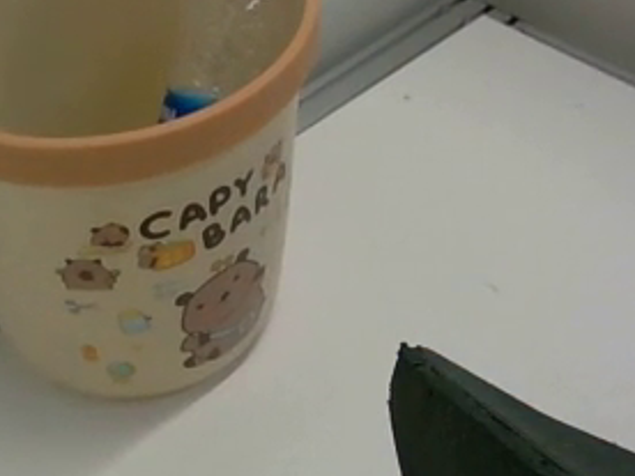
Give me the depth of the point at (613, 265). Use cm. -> About 69.6 cm.
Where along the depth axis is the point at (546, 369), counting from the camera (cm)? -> About 62.9 cm.
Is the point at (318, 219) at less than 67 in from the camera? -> Yes.
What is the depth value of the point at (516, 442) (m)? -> About 0.104 m.
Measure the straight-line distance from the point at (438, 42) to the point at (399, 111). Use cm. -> About 11.3 cm.
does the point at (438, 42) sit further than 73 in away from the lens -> No.
